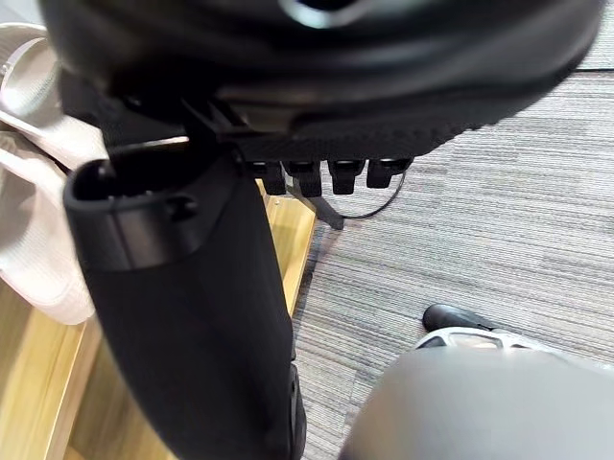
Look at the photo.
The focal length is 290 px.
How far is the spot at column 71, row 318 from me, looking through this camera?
About 178 mm.
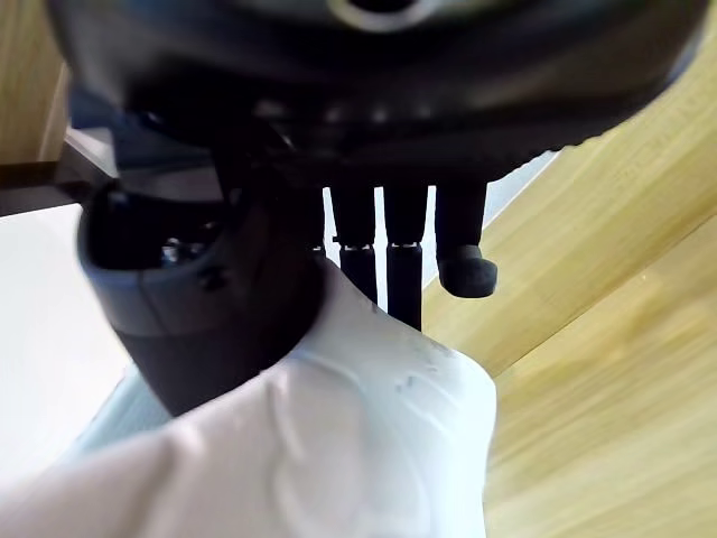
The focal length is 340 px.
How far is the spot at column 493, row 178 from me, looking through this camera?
About 81 mm.
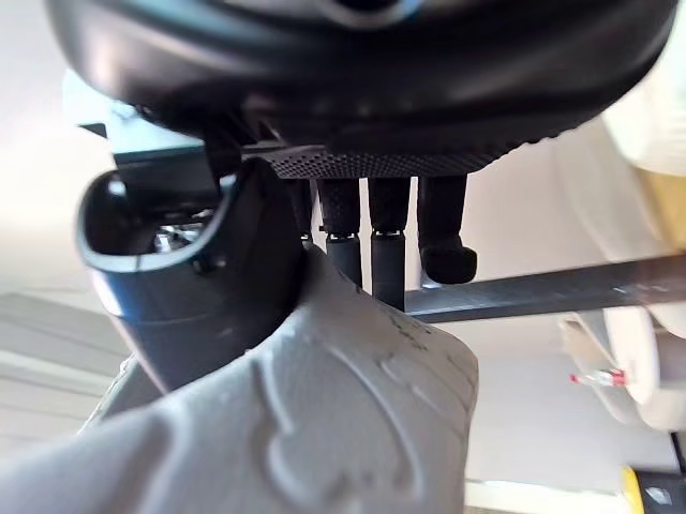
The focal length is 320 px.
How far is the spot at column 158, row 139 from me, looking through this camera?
About 46 mm.
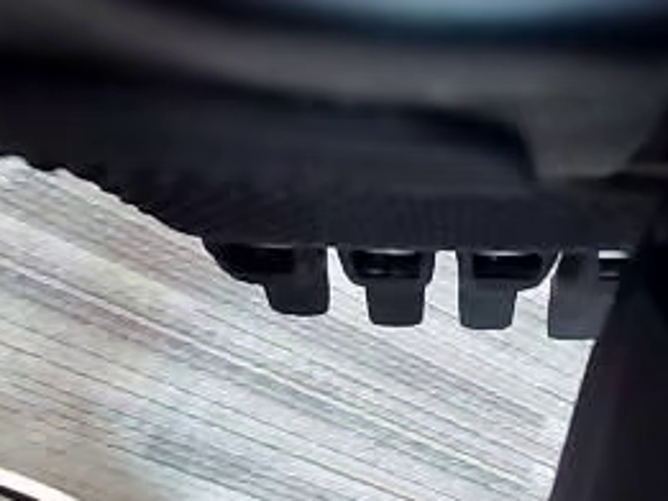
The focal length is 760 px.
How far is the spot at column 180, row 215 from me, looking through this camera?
About 71 mm.
